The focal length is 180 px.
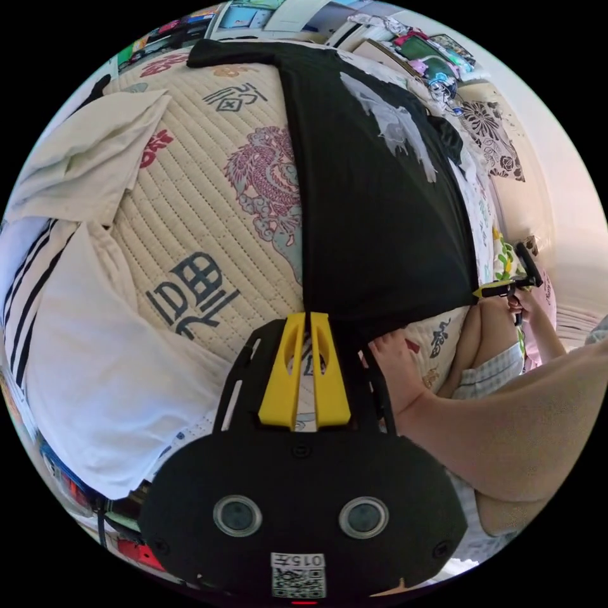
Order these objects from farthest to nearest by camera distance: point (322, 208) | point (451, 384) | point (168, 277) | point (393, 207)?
point (451, 384)
point (393, 207)
point (322, 208)
point (168, 277)

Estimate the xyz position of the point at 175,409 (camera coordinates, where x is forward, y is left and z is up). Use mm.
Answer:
(120, 121, -90)

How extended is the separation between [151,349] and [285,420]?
0.423 feet

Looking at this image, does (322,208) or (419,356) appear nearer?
(322,208)

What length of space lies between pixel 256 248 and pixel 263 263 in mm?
14

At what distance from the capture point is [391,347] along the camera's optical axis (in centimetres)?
25.5

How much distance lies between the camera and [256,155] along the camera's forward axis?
0.124m

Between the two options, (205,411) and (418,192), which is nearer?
(205,411)

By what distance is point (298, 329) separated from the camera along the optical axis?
0.108m

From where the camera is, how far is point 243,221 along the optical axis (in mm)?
133

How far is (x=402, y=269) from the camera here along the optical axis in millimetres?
217

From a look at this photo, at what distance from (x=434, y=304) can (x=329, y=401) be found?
300 millimetres

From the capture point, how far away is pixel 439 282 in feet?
0.871

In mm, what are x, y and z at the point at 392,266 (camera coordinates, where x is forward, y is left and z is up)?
(208, -110, 57)

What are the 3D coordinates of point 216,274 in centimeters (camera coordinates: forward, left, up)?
(13.2, 7.4, 2.9)

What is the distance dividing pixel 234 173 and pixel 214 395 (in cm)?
20.1

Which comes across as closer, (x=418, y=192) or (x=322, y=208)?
(x=322, y=208)

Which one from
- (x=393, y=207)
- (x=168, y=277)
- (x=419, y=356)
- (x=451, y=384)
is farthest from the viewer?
(x=451, y=384)

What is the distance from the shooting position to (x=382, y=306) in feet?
0.698

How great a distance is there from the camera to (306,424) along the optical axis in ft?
0.640

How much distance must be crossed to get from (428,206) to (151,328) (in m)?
0.412

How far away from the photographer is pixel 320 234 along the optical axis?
160 mm

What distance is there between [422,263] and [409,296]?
0.060 meters
